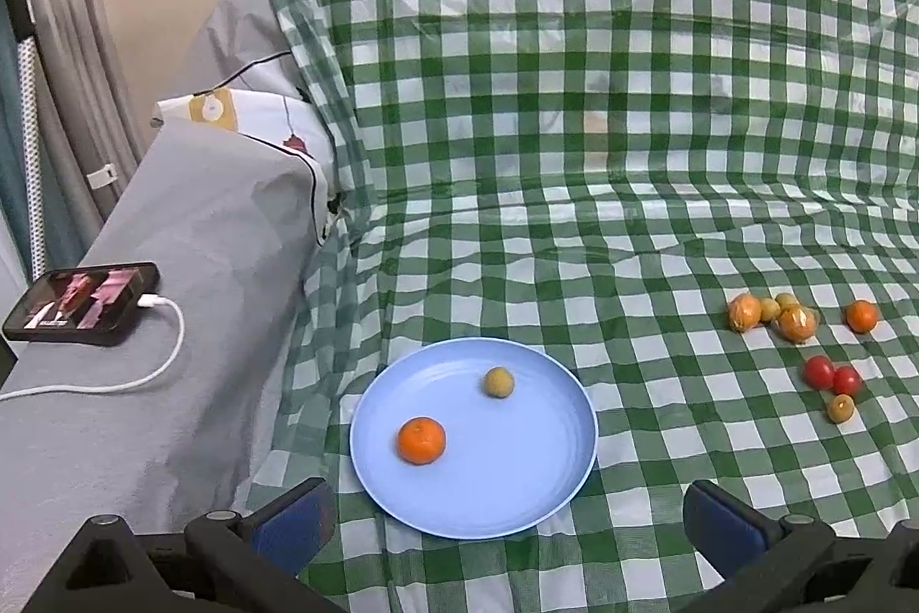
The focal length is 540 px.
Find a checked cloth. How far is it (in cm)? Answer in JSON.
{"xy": [601, 112], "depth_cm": 65.1}
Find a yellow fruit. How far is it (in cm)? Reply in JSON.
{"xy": [745, 307], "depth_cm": 50.5}
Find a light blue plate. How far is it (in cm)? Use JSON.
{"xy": [517, 457], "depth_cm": 41.6}
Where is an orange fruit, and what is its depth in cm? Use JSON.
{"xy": [421, 440], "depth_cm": 40.1}
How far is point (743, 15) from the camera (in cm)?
57.1
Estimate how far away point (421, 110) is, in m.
0.628
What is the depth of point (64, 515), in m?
0.218
